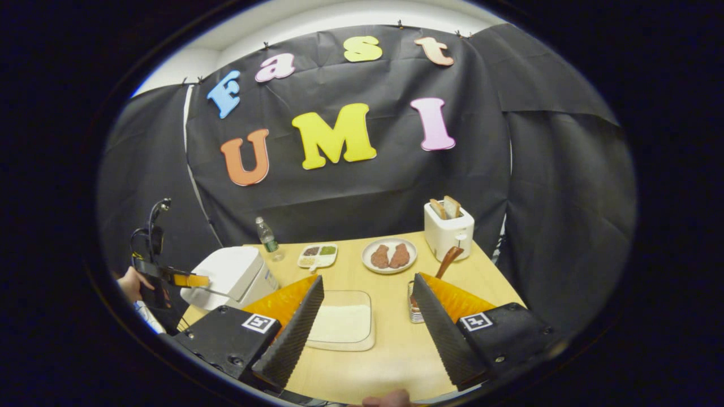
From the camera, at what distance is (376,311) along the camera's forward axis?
40.6 cm

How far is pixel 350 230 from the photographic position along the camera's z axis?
3.008ft

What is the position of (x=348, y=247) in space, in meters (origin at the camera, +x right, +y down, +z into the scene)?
(-0.064, 0.193, 0.748)

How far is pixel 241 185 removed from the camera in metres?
0.788

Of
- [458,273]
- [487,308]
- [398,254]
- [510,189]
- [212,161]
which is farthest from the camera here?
[510,189]

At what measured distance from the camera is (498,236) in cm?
91.4

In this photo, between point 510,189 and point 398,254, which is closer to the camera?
point 398,254

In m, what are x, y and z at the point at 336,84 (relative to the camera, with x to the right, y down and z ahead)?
(-0.129, -0.664, 0.672)

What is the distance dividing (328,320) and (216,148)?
102.4 centimetres

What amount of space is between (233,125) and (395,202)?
0.962 meters

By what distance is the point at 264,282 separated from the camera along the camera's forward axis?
1.403 feet

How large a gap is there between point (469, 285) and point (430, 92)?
3.103ft

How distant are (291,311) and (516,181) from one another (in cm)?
110.2

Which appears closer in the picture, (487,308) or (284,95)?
(487,308)

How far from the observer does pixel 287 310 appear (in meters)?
0.085

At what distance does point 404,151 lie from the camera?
0.793 metres

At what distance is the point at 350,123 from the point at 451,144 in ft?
1.627

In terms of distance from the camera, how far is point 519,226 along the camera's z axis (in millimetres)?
722

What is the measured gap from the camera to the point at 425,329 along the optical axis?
1.038 ft

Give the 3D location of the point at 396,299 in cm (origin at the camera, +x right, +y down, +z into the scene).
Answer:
(9.1, 28.8, 43.9)

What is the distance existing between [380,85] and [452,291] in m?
0.936

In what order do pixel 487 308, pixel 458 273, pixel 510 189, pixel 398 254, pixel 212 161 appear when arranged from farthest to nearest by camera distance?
pixel 510 189, pixel 212 161, pixel 398 254, pixel 458 273, pixel 487 308

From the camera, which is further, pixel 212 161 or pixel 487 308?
pixel 212 161
